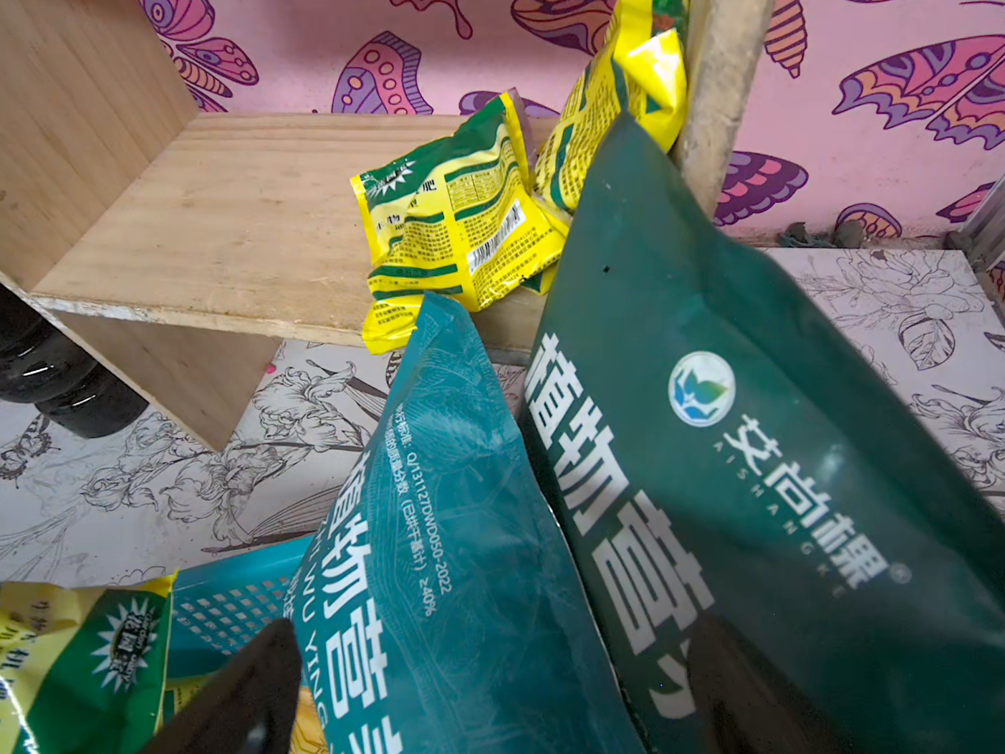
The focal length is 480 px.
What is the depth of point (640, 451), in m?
0.147
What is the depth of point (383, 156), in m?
0.337
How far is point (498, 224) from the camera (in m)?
0.234
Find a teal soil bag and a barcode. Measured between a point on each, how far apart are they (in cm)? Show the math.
Teal soil bag: at (751, 489), depth ~ 11.9 cm
Barcode: at (478, 256), depth ~ 23.6 cm
Offset in the image plane ~ 10.7 cm
Depth offset = 23.6 - 11.9 = 11.7 cm
Straight-line distance = sqrt(offset in the image plane**2 + depth offset**2) = sqrt(10.7**2 + 11.7**2) = 15.9 cm
